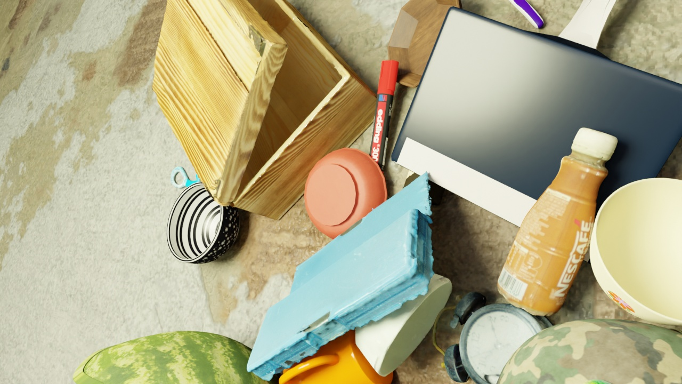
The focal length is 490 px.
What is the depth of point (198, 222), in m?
0.70
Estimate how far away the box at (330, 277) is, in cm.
51.5
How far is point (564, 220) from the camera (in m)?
0.41
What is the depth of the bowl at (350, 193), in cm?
61.5
